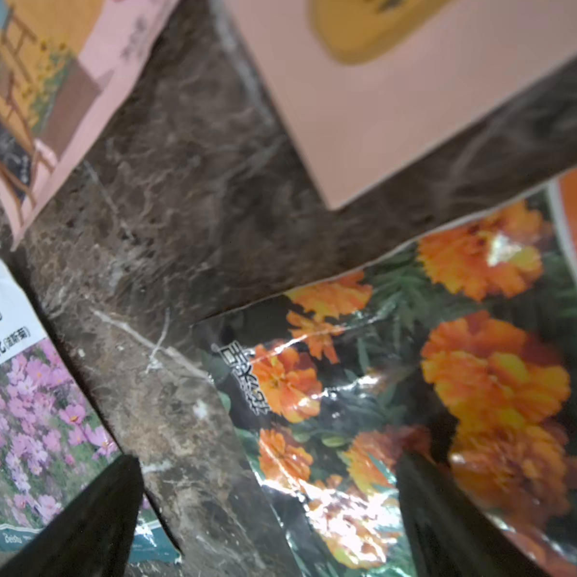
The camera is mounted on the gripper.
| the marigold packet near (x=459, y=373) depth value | 8 cm |
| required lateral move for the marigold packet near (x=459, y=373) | right |
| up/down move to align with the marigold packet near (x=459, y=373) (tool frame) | 4 cm up |
